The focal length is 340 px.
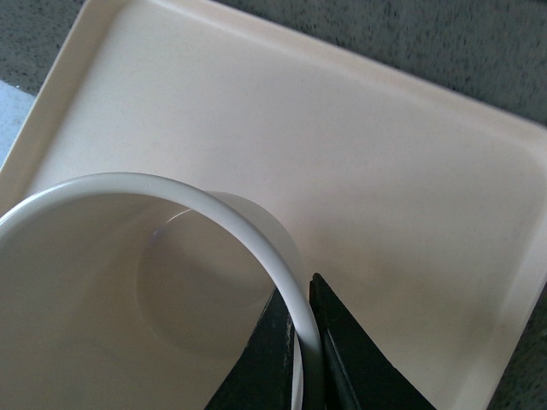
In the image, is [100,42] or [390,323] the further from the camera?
[100,42]

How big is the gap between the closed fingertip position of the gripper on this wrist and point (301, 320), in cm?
2.4

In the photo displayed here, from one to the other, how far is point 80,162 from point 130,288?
10.7 centimetres

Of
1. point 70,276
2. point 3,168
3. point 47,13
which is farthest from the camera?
point 47,13

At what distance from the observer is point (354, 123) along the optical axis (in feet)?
0.650

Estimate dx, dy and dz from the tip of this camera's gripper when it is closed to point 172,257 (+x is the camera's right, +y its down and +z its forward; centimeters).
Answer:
(-5.8, 0.2, 6.8)

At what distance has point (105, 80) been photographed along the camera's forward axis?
8.77 inches

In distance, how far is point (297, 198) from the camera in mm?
198

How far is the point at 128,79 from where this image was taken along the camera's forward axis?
22.0 centimetres

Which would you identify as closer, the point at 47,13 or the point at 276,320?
the point at 276,320

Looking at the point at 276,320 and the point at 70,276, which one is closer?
the point at 276,320

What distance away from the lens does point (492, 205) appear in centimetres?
18.4

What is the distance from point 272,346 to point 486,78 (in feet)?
0.659

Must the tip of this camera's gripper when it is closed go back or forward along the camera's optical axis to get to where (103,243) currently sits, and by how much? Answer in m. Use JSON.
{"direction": "forward", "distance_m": 0.030}

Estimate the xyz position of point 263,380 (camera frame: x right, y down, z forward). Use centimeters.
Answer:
(-0.2, 3.1, 6.1)

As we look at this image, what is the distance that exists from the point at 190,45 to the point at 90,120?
81mm

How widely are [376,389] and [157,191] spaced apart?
59 millimetres

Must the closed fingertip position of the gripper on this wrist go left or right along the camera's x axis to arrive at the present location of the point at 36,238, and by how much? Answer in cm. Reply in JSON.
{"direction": "left", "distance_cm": 7.2}

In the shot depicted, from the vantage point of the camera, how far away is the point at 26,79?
9.15 inches

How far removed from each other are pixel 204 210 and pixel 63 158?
193mm

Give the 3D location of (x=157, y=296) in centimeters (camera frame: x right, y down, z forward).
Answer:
(-5.6, 4.2, 16.4)

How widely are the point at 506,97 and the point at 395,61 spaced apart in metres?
0.065

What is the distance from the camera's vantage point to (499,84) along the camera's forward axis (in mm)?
191

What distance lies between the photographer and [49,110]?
0.718 feet

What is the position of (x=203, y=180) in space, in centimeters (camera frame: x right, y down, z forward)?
(-4.2, -1.7, 20.5)

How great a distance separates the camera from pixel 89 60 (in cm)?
22.5

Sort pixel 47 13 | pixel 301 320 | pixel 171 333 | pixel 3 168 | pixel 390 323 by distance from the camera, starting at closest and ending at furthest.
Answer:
1. pixel 301 320
2. pixel 171 333
3. pixel 390 323
4. pixel 3 168
5. pixel 47 13
